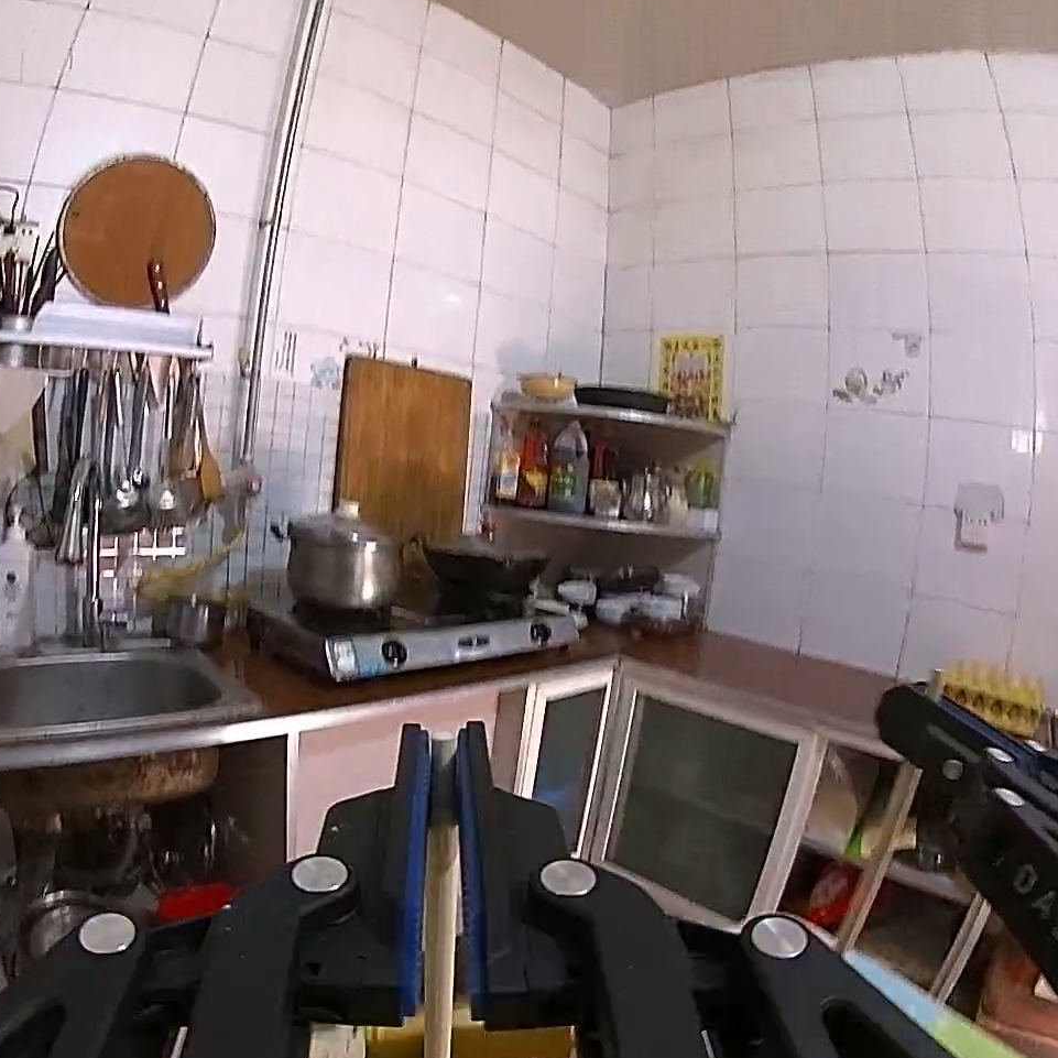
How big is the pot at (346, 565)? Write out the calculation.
True size ≈ 23.9 cm
Edges: (287, 578), (400, 543)
Size in pixels = √((400 - 287)² + (578 - 543)²) = 118 px
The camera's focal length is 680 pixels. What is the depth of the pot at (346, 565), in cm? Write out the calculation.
Distance = focal length · true size / size in pixels = 680 · 23.9 / 118 = 137.7 cm
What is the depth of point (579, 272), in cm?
222.6
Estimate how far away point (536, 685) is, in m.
1.481
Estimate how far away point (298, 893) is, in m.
0.076
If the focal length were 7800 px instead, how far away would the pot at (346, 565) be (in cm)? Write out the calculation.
Distance = focal length · true size / size in pixels = 7800 · 23.9 / 118 = 1579.8 cm
